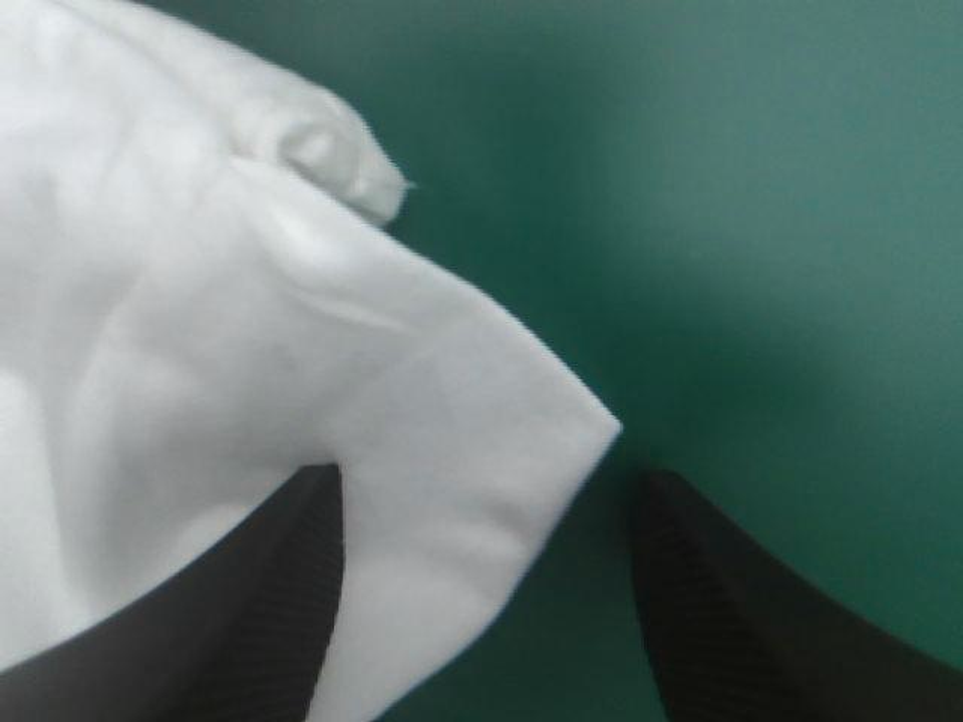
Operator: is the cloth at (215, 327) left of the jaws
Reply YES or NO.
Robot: YES
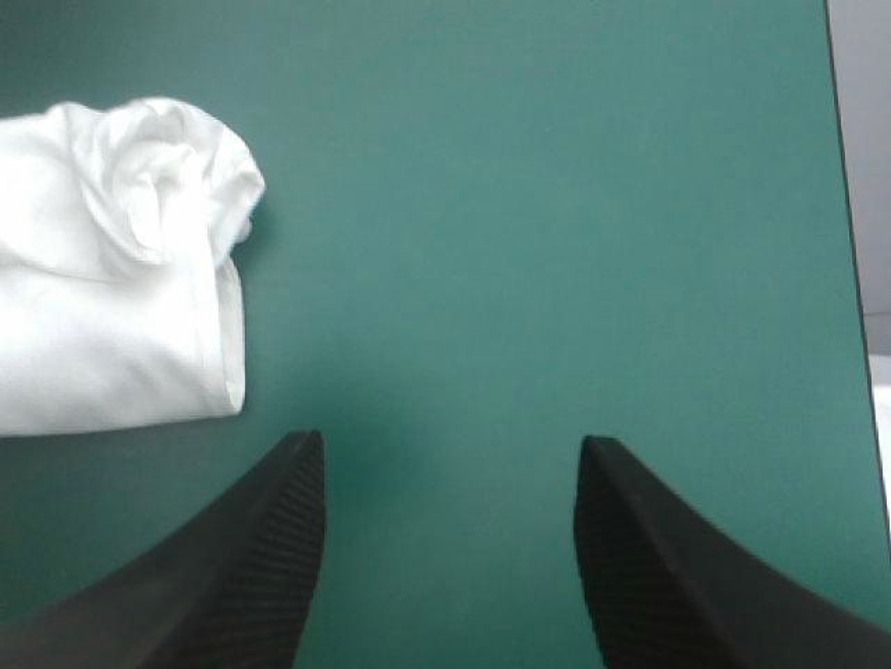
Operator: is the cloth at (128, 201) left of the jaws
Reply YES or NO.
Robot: YES
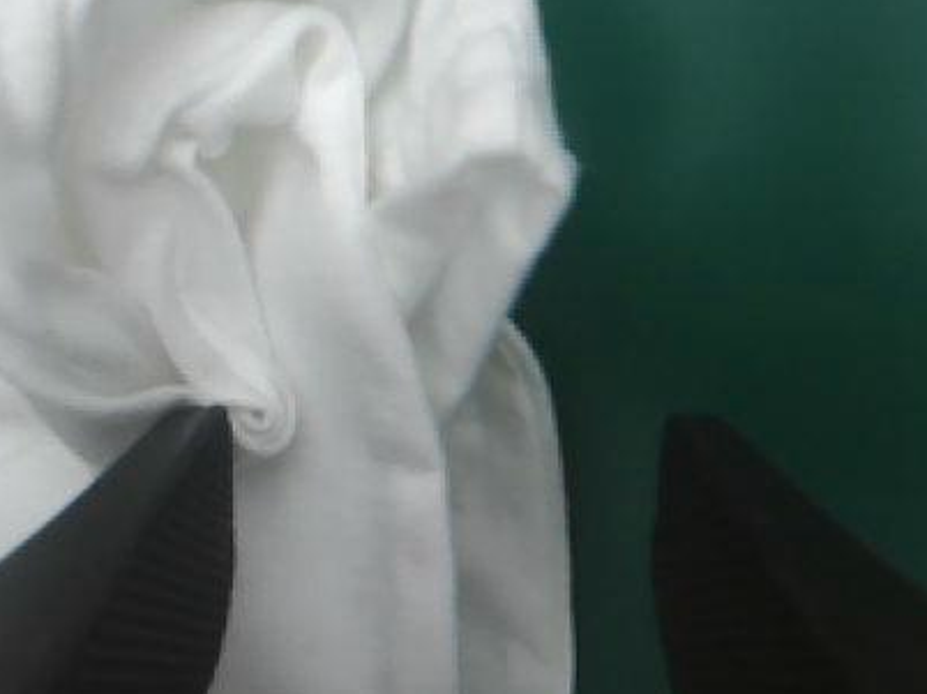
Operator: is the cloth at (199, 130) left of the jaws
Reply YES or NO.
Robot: YES
